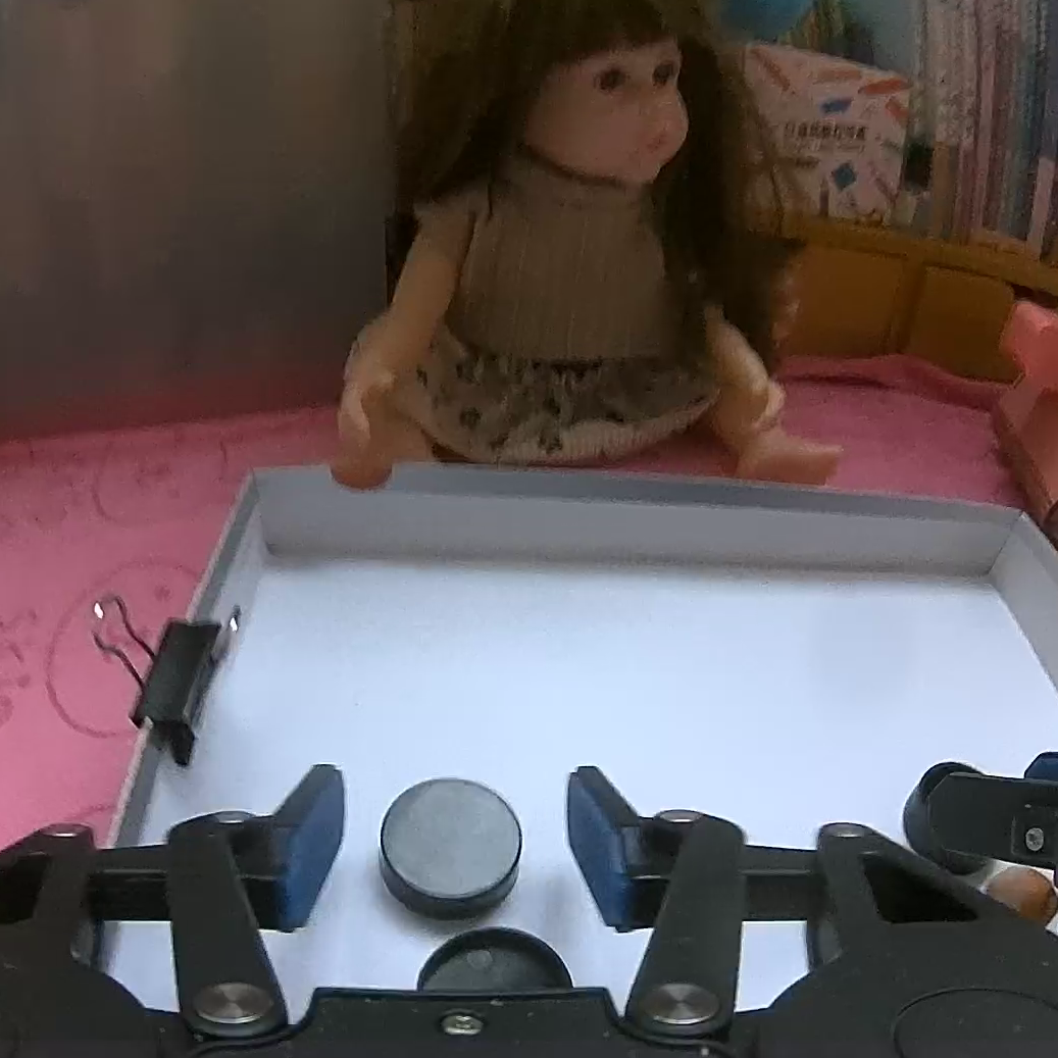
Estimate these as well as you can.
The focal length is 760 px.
(1) Does the black binder clip need to be pushed right or left to be horizontally centred in the photo?
Solution: right
(2) In the picture, would the shallow white tray @ column 628, row 487 be moved right or left to get to the black binder clip?
Solution: left
(3) In terms of the image's left and right, which way does the black disc go to reach the black binder clip?
Solution: left
(4) Does the width of the black disc fall short of 5 centimetres?
Solution: yes
(5) The doll is the goal; which way does the black disc move relative to the camera: farther or closer?
Solution: farther
(6) in this photo, which way does the black binder clip have to slide to end up at the doll: right or left?
Solution: right
(7) Thinking about the shallow white tray @ column 628, row 487, would the black disc need to go farther away from the camera or closer to the camera to end up in the same spot?
Solution: farther
